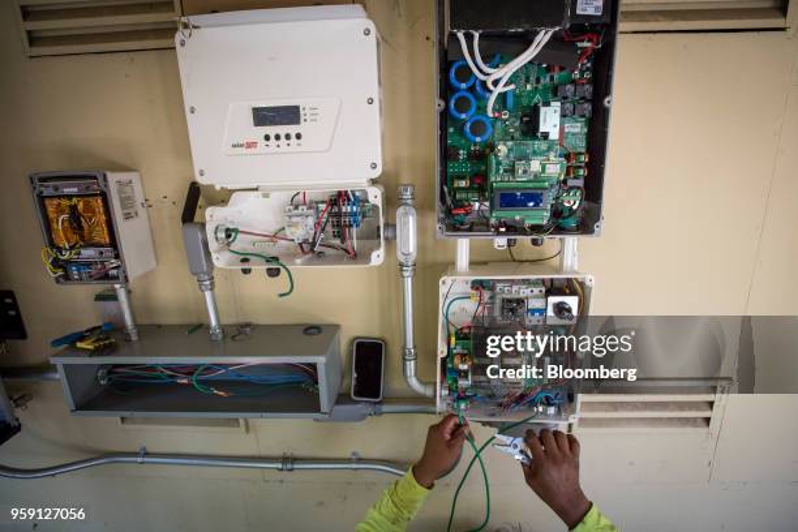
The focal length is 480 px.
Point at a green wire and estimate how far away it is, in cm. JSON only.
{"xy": [270, 262], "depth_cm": 91.2}
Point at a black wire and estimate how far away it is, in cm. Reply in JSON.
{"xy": [535, 258], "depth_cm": 97.5}
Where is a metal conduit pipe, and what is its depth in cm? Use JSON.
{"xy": [407, 287], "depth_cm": 91.7}
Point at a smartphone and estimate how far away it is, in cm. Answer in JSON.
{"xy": [368, 368], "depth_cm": 103.4}
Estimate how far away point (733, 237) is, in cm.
95.0
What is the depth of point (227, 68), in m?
0.81
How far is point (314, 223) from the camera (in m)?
0.93
